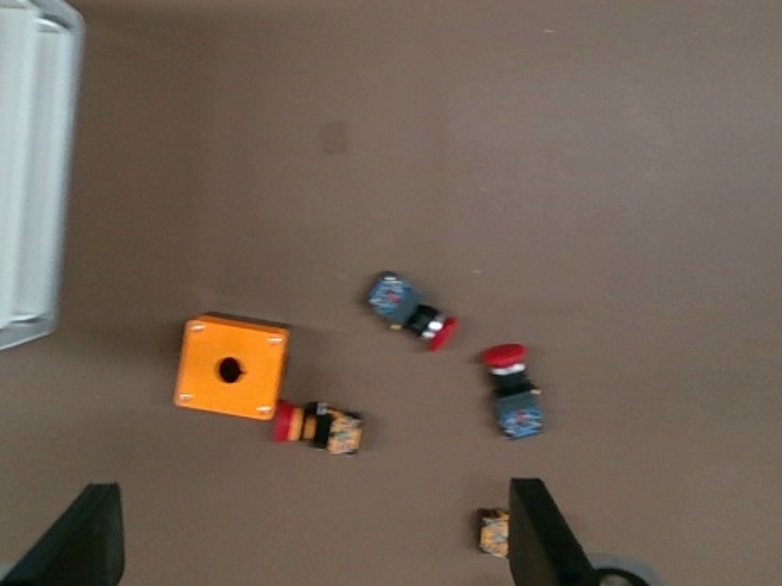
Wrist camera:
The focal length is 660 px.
Input: gripper aperture needed for the orange box in millimeters? Tell me briefly.
Output: The orange box is approximately 82 millimeters in width.
Input: I want to know how far the orange box is from the camera. Give it in millimeters. Use a full sentence.
Output: The photo places the orange box at a depth of 537 millimeters.
